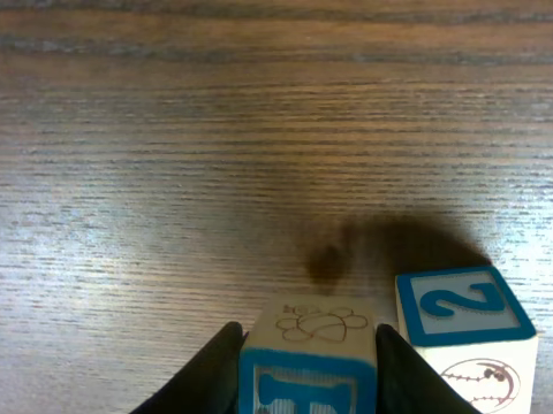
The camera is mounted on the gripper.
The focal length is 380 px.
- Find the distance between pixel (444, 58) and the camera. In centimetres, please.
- approximately 8.4 cm
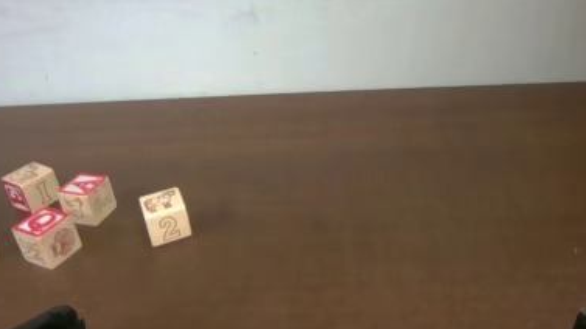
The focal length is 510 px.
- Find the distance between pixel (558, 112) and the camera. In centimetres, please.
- approximately 53.7 cm
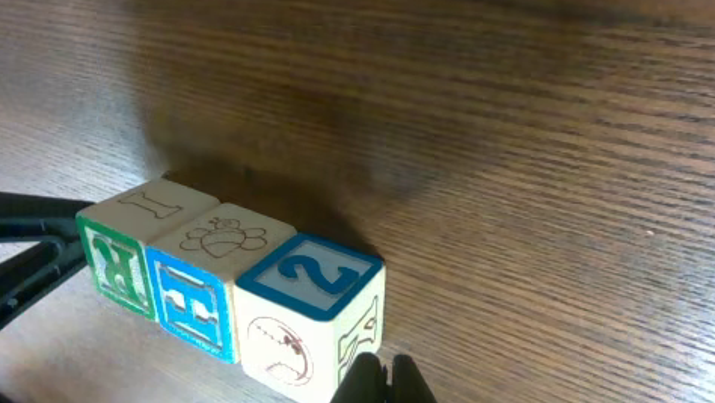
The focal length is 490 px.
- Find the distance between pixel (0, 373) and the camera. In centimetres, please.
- approximately 36.4 cm
